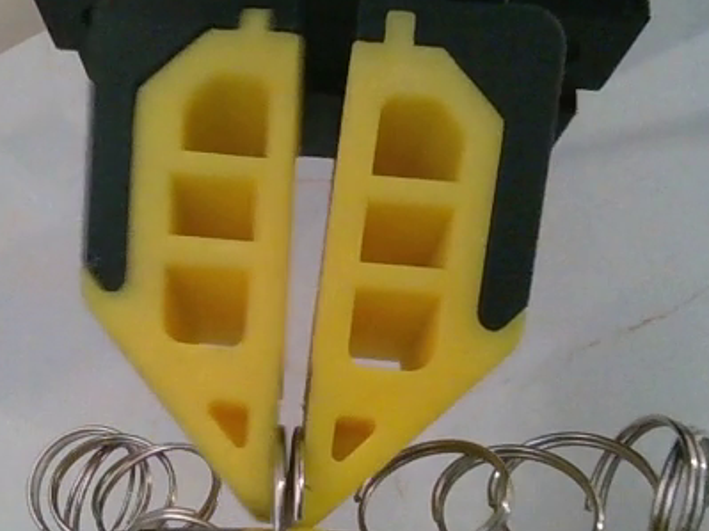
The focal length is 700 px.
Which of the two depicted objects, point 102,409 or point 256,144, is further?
point 102,409

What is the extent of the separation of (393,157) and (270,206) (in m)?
0.021

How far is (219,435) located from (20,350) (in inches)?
14.21

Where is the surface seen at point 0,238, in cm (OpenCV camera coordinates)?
(-24.9, -1.9, 46.9)

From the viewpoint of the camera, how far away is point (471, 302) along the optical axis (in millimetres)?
90

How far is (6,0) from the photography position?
668mm

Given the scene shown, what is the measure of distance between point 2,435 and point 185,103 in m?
0.345

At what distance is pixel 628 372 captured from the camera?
261 millimetres

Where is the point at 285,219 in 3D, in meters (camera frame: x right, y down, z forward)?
(-0.009, -0.006, 0.089)

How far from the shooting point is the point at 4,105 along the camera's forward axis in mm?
579

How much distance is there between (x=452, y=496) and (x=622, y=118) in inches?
7.19

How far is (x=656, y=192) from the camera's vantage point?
0.978ft

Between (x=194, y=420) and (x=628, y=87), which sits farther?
(x=628, y=87)

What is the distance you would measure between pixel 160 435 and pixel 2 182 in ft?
0.973

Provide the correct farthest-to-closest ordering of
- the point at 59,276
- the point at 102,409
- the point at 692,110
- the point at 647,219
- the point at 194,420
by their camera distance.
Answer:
the point at 59,276 > the point at 102,409 > the point at 692,110 > the point at 647,219 > the point at 194,420

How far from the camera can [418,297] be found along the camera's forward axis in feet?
0.297

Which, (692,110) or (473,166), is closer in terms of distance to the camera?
(473,166)

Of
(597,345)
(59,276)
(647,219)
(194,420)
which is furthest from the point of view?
(59,276)

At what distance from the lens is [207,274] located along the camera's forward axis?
0.294 feet

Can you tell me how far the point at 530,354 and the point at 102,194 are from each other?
0.221m

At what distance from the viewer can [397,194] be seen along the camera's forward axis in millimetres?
90

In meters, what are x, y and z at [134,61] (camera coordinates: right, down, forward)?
(-0.028, -0.026, 0.088)

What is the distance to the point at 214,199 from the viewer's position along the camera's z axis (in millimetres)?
92
